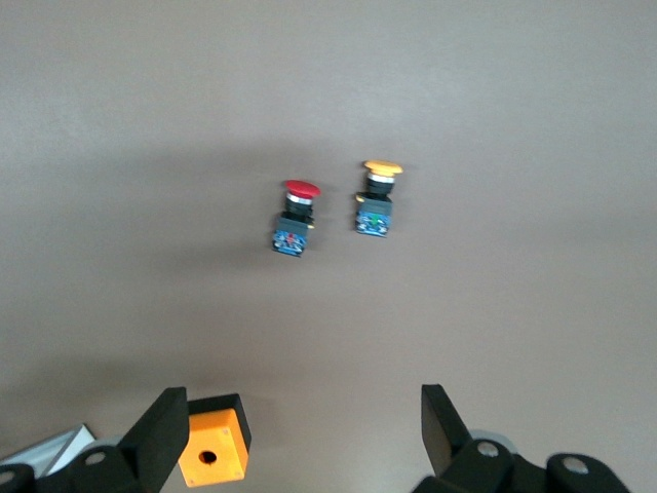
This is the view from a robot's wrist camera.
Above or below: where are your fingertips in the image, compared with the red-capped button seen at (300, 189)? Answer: Below.
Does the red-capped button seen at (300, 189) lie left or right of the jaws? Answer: Left.
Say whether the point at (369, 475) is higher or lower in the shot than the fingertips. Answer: Lower.
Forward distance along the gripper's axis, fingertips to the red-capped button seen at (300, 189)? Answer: 26.1 cm.
